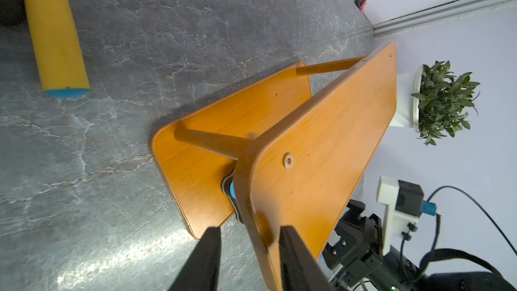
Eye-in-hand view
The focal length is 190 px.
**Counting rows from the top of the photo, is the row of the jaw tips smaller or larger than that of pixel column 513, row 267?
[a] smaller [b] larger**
[a] smaller

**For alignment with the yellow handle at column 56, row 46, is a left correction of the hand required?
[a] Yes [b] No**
[a] Yes

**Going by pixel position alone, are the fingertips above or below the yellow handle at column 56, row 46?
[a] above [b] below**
[b] below

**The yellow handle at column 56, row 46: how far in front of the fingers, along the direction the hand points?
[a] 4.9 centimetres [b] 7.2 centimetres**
[b] 7.2 centimetres

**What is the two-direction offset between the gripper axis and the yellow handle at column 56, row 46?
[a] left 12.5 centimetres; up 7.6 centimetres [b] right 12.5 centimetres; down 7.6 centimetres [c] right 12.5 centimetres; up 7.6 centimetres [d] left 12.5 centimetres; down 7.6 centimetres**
[a] left 12.5 centimetres; up 7.6 centimetres

